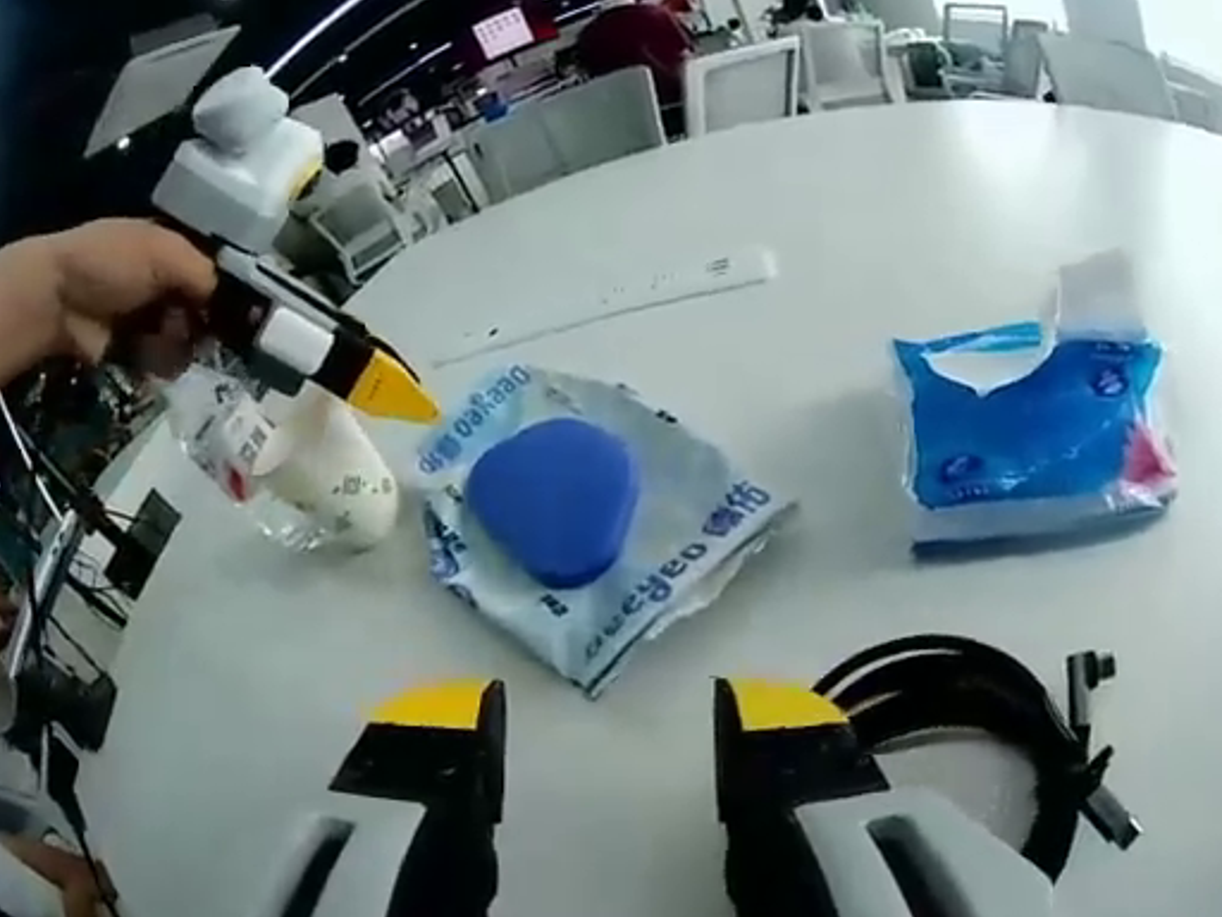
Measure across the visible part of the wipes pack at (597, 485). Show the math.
Actual span: about 12.8 cm
Edge pixels: (494, 621), (657, 409)
Span in pixels = sqrt((657 - 494)^2 + (621 - 409)^2) = 267 px
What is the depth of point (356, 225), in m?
2.690
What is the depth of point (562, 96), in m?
0.891
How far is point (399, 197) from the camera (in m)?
2.952
